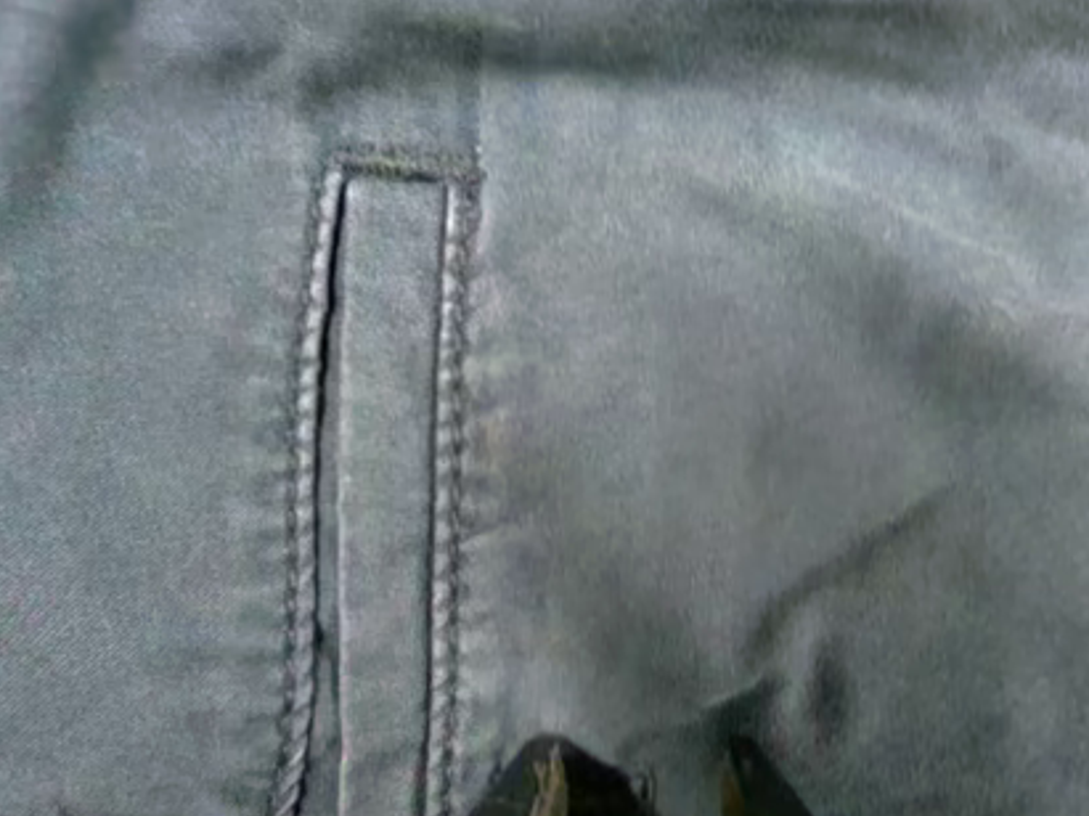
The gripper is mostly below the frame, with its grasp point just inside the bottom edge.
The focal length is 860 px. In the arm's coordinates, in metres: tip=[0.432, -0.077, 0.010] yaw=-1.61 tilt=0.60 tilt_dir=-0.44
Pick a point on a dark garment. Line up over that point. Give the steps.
Dark garment: at (658, 377)
Where the gripper would land: (633, 771)
Offset right in the image ≈ 0.002 m
Offset up in the image ≈ 0.046 m
Image right, in the arm's axes = (cos(yaw), sin(yaw)) = (cos(-1.61), sin(-1.61)) = (-0.039, -0.999)
Image up, in the arm's axes = (-sin(yaw), cos(yaw)) = (0.999, -0.039)
Move = offset right * image right + offset up * image up = 0.002 * (-0.039, -0.999) + 0.046 * (0.999, -0.039) = (0.046, -0.004) m
Goal = tip + move = (0.432, -0.077) + (0.046, -0.004) = (0.478, -0.081) m
Length of the move = sqrt(0.046^2 + (-0.004)^2) = 0.046 m
Lined up before moving (within 0.02 m)? 0.046 >= 0.02, so no
